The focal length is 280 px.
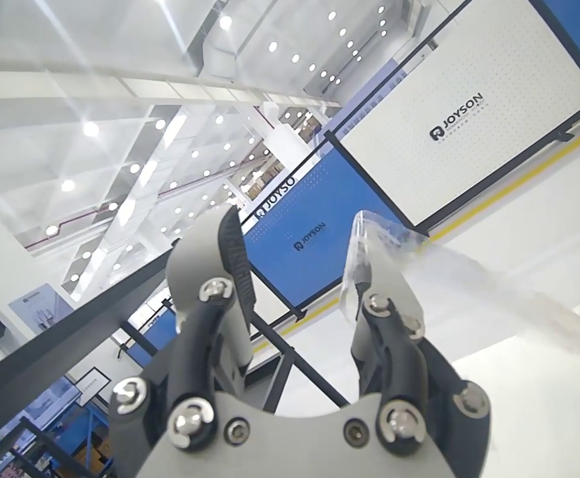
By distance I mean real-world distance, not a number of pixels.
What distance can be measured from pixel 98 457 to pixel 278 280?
2.666 m

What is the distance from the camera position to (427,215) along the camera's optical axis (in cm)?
219.5

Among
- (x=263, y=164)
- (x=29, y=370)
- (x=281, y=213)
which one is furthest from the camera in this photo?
(x=263, y=164)

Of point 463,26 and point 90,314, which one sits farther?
point 463,26

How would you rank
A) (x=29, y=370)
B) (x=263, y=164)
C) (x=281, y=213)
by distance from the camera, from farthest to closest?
1. (x=263, y=164)
2. (x=281, y=213)
3. (x=29, y=370)

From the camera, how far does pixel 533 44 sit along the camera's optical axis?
5.071 feet

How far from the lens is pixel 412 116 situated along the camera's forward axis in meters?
1.927

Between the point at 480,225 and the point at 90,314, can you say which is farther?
the point at 480,225

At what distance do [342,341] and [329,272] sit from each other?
76.9 centimetres

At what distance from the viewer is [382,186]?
7.183ft

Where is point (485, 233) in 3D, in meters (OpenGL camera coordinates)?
(1.218, 0.032, -1.711)

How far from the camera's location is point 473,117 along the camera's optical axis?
1.826 metres

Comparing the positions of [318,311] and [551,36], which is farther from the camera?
[318,311]

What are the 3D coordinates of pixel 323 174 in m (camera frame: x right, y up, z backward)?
(0.275, 0.522, -2.272)

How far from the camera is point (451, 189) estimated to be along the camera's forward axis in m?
2.062

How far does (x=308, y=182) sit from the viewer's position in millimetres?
2335

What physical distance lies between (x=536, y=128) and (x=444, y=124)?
0.587 metres

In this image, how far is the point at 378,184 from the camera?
2.192 m

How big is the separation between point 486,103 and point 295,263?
192.8cm

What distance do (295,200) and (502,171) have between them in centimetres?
154.7

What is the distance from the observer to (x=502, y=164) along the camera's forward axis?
189.5cm

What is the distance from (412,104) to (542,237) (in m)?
1.166

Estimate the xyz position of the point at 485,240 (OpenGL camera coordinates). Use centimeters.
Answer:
(118.6, -0.8, -166.7)
